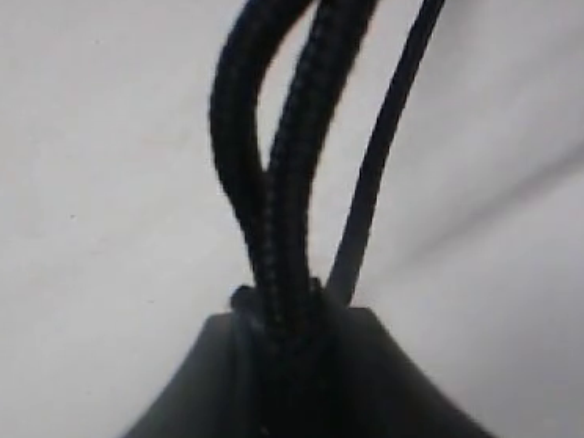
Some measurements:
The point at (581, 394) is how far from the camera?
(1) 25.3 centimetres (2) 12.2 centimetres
1
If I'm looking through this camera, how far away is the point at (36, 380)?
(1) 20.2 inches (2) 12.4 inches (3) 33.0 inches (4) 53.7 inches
2
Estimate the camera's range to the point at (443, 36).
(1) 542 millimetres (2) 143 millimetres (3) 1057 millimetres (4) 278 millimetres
4
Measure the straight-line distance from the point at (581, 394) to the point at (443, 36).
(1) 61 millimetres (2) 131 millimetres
2
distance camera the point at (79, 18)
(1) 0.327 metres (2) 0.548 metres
1
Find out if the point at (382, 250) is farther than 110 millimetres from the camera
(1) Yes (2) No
1
